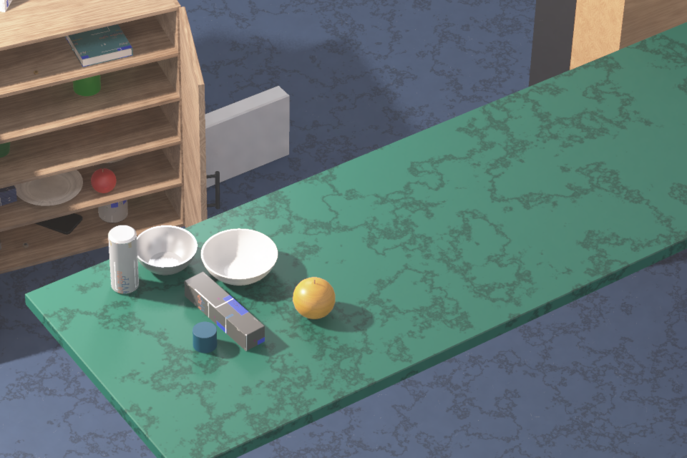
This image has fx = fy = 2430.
Q1. 0.1m wide hole, the can at pixel (123, 259) pass or not
A1. yes

Q2. How far into the scene is the box at pixel (225, 311), counting from the camera?
A2. 4.56m

Q3. Judging by the image, how wide do you think the box at pixel (225, 311) is?
A3. 0.06m

